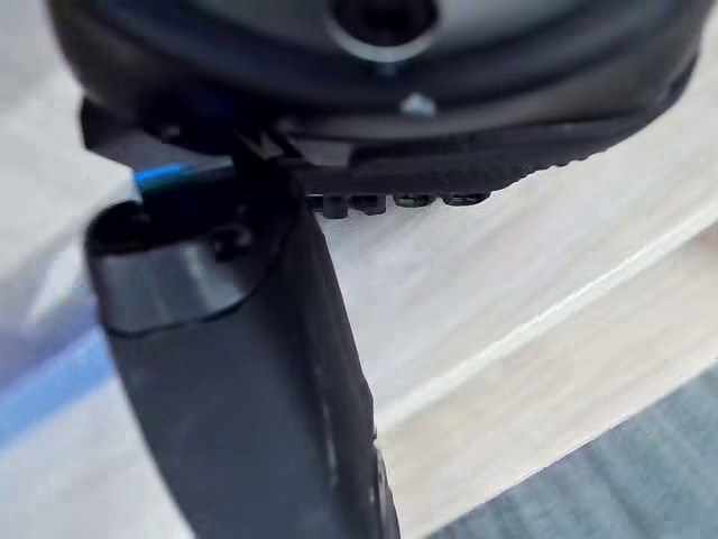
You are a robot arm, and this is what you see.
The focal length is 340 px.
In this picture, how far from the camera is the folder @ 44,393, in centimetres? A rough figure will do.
about 15 cm
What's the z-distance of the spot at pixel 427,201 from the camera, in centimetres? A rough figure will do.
about 11 cm
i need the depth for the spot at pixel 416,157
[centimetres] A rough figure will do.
about 6 cm
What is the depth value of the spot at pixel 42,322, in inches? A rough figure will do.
about 7 in
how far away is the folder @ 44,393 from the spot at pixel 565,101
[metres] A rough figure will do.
about 0.21 m
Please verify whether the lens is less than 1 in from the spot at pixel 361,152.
no
